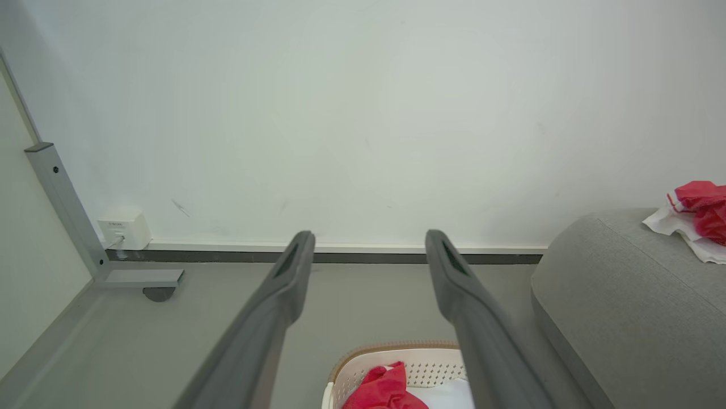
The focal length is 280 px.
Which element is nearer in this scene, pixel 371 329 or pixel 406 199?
pixel 371 329

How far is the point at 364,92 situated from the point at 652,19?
64.4 cm

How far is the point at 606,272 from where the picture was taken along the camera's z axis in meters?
0.471

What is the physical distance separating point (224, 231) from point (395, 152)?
50.7 cm

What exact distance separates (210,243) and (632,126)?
3.821 feet

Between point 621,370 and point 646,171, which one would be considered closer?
point 621,370

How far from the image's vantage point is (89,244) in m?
0.571

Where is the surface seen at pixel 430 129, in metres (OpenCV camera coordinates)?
(0.159, -0.205, 0.653)

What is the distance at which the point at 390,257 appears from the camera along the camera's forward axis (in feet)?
2.758

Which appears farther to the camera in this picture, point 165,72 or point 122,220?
point 122,220

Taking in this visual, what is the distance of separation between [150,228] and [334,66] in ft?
2.092

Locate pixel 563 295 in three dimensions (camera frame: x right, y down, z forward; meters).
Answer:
(0.408, 0.161, 0.553)

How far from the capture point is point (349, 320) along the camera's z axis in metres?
0.671

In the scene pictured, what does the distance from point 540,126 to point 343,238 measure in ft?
1.910

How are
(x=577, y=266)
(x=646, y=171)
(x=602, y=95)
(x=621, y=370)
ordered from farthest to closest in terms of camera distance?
(x=646, y=171)
(x=602, y=95)
(x=577, y=266)
(x=621, y=370)

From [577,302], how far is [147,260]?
104.4cm

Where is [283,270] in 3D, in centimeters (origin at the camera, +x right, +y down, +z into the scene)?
(-2.5, 1.7, 8.8)

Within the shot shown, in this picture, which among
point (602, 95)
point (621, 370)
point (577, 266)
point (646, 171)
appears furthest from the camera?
point (646, 171)

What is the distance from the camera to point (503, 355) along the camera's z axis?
0.060m

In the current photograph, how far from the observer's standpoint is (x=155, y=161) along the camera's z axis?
0.639m

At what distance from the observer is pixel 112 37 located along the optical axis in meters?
0.504

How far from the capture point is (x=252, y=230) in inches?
30.01

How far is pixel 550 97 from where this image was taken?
631 mm
